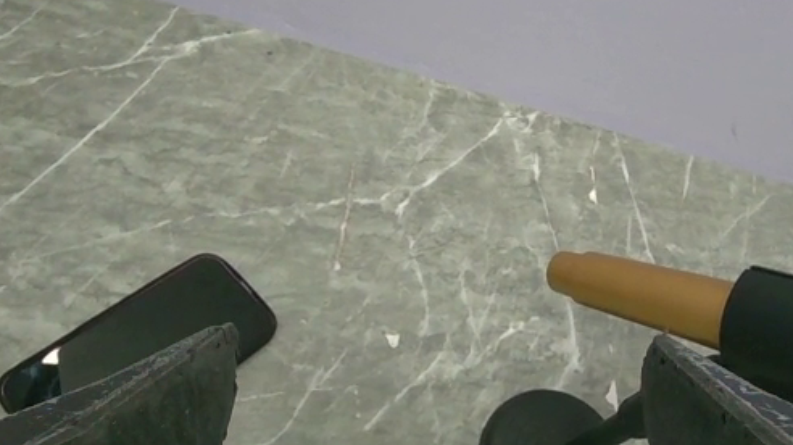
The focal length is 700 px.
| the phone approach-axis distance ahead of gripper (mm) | 182 |
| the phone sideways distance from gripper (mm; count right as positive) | -167 |
